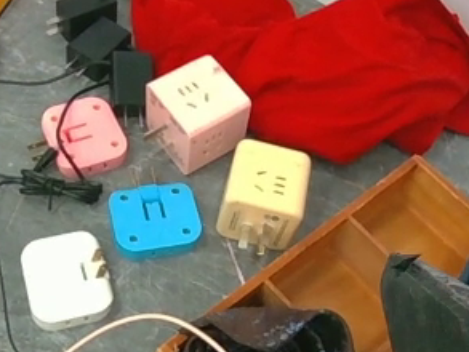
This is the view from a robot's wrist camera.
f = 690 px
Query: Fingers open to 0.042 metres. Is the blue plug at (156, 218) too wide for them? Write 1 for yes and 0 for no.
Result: 1
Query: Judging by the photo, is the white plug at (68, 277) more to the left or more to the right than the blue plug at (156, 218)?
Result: Left
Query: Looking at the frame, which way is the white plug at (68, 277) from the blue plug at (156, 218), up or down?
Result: Down
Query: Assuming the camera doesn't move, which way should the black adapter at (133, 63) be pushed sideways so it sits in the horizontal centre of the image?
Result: Right
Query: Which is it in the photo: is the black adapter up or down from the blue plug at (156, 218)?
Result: Up
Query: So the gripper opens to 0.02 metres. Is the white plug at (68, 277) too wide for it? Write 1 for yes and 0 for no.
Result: 1
